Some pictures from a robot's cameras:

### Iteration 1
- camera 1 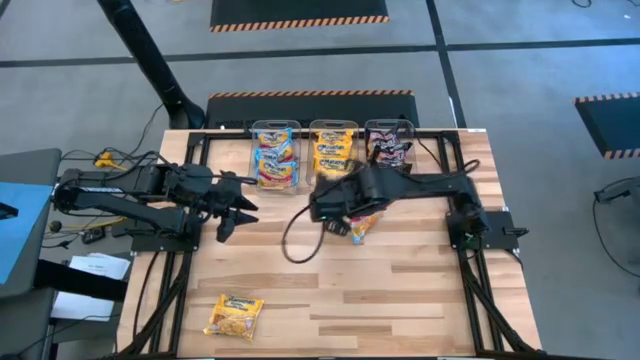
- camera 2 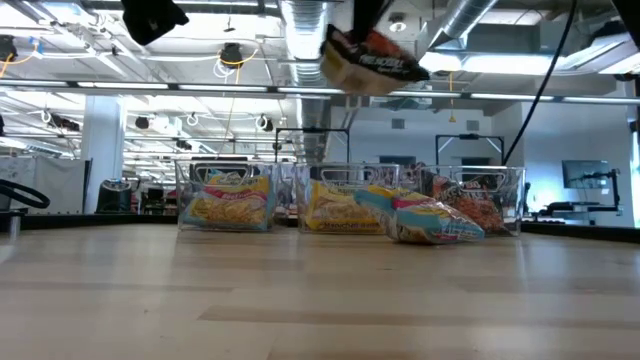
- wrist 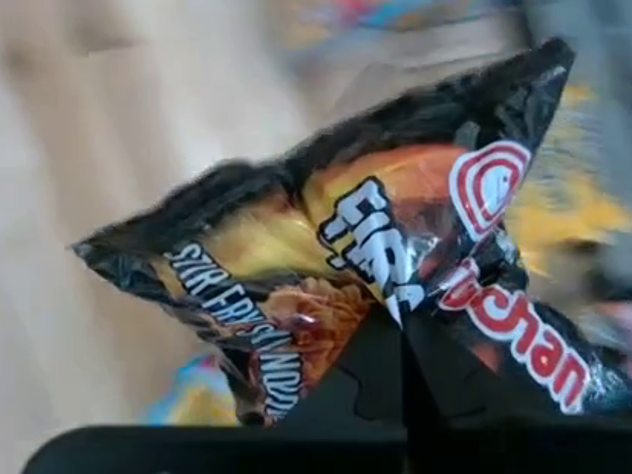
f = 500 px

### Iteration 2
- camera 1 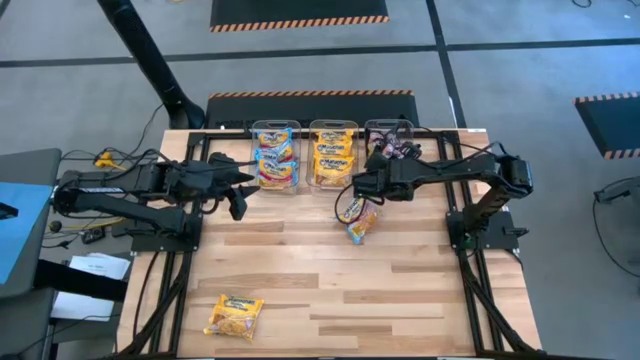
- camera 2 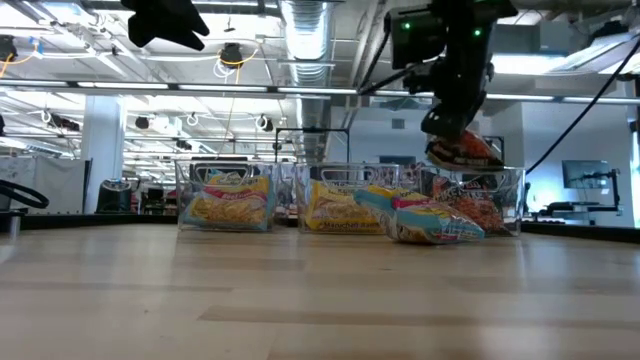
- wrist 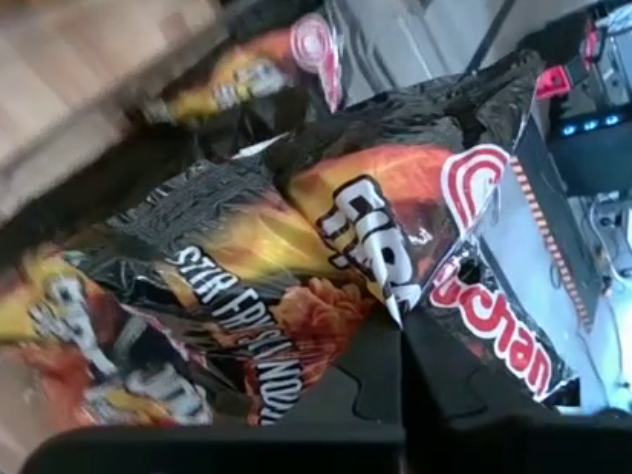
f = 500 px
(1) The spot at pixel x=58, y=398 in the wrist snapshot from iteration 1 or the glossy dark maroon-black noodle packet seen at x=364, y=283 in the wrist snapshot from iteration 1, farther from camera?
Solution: the spot at pixel x=58, y=398 in the wrist snapshot from iteration 1
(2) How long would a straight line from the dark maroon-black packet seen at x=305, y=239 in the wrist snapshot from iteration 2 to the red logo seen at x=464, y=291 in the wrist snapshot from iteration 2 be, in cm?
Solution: approximately 3.6 centimeters
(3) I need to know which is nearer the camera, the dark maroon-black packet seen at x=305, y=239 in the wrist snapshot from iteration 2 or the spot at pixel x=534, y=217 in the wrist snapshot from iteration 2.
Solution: the dark maroon-black packet seen at x=305, y=239 in the wrist snapshot from iteration 2
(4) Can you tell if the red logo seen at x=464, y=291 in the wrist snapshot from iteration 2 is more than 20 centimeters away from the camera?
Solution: no
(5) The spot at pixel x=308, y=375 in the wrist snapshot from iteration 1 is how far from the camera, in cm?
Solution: approximately 11.2 centimeters
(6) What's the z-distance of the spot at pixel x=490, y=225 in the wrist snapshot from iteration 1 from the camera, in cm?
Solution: approximately 10.5 centimeters
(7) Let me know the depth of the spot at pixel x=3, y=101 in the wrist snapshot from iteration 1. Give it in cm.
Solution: approximately 30.6 centimeters
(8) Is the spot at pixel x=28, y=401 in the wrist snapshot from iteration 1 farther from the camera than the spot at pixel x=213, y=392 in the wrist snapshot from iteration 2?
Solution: yes
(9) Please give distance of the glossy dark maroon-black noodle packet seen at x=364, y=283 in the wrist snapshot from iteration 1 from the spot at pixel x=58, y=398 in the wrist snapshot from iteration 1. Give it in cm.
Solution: approximately 27.6 centimeters
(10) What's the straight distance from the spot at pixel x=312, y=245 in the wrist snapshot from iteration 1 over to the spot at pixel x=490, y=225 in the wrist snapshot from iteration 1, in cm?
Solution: approximately 3.9 centimeters
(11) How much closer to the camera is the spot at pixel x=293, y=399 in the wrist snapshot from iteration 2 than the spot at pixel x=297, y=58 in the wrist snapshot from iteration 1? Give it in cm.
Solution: 26.1 centimeters
